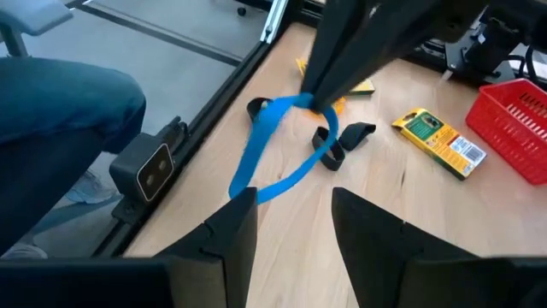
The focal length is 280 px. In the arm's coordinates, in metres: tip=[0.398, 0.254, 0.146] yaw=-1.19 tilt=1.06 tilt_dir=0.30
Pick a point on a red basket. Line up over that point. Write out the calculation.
Red basket: pixel (506, 118)
Going straight down, the gripper lands at: (257, 296)
Gap right in the picture ≈ 0.323 m
Gap up in the picture ≈ 0.218 m
Picture right, in the arm's axes = (cos(yaw), sin(yaw)) = (cos(-1.19), sin(-1.19)) = (0.372, -0.928)
Picture up, in the arm's axes = (-sin(yaw), cos(yaw)) = (0.928, 0.372)
Move = gap right × picture right + gap up × picture up = 0.323 × (0.372, -0.928) + 0.218 × (0.928, 0.372) = (0.322, -0.219) m
Goal = tip + move = (0.398, 0.254) + (0.322, -0.219) = (0.720, 0.035) m
Length of the move = √(0.322² + (-0.219)²) = 0.389 m
Lined up before the move (within 0.02 m)? 0.389 ≥ 0.02, so no
